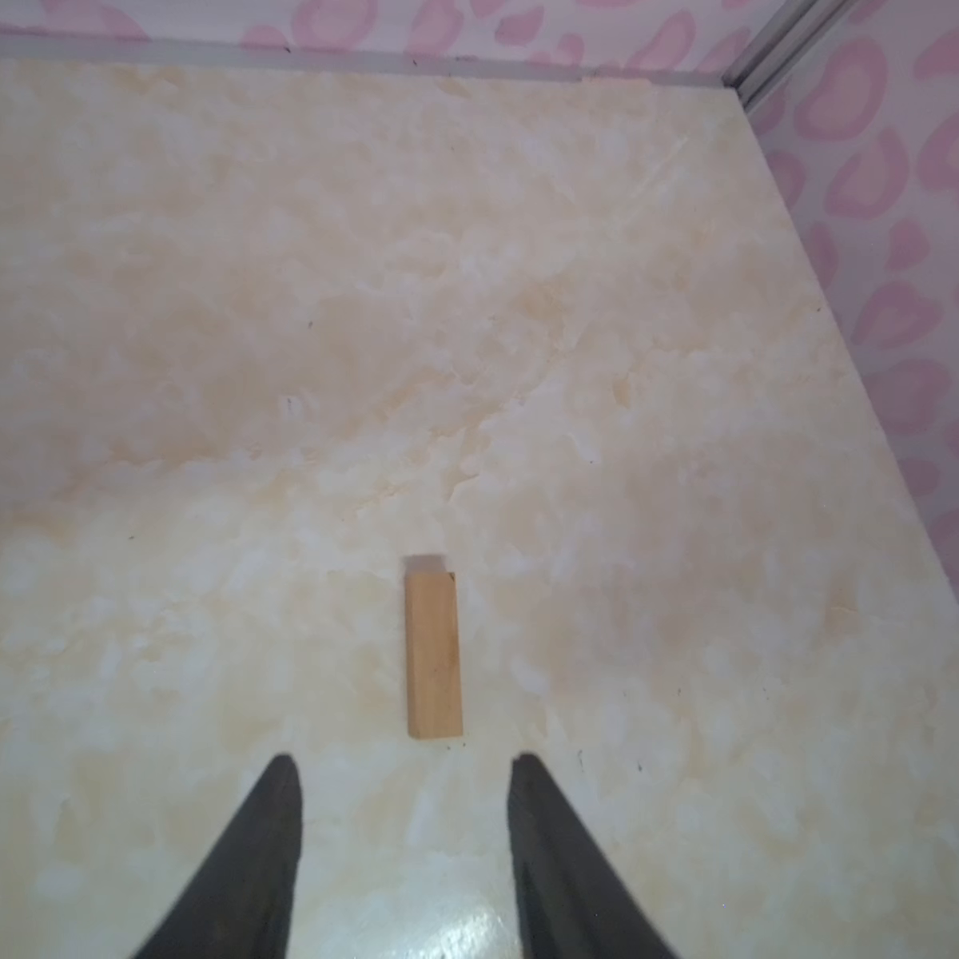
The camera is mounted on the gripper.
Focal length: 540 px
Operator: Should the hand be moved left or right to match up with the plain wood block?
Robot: right
